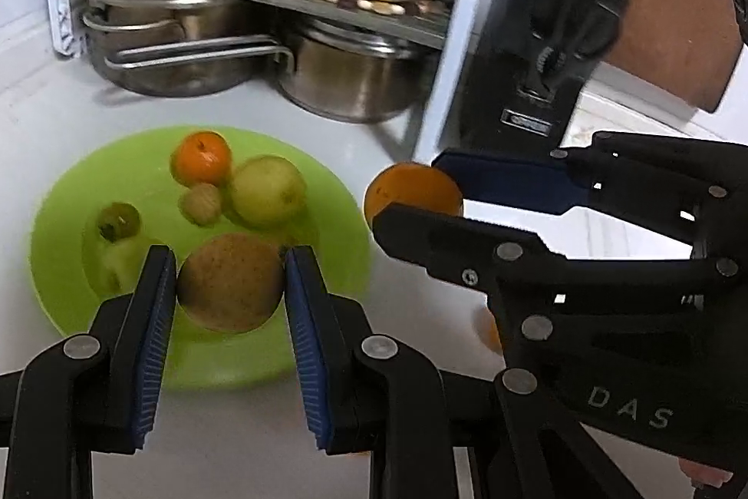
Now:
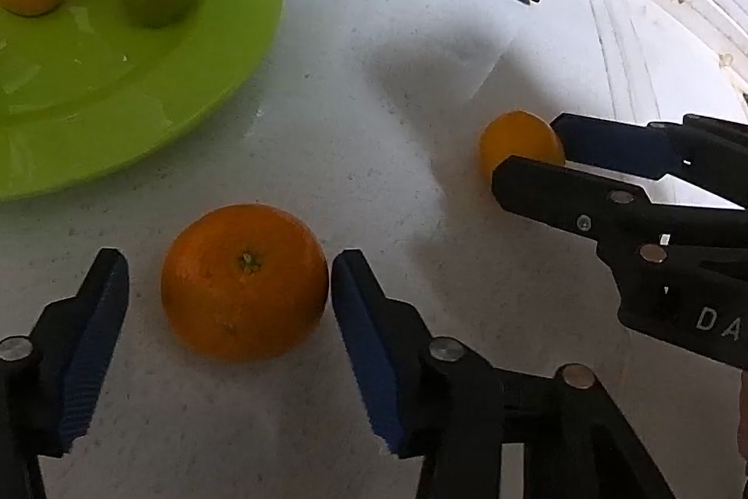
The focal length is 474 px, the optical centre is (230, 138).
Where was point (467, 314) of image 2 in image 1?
hidden
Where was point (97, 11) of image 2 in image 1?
hidden
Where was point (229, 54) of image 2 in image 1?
[343, 288]
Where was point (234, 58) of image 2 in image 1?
[348, 292]
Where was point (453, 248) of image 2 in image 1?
hidden
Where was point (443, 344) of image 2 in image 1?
on the gripper
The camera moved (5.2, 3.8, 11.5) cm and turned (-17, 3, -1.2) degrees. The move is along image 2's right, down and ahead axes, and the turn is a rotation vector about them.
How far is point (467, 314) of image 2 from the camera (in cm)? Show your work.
In image 1: hidden, so can't triangulate
Estimated depth ≈ 13.3 cm
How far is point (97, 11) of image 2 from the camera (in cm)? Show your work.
In image 1: hidden, so can't triangulate
Estimated depth ≈ 19.3 cm
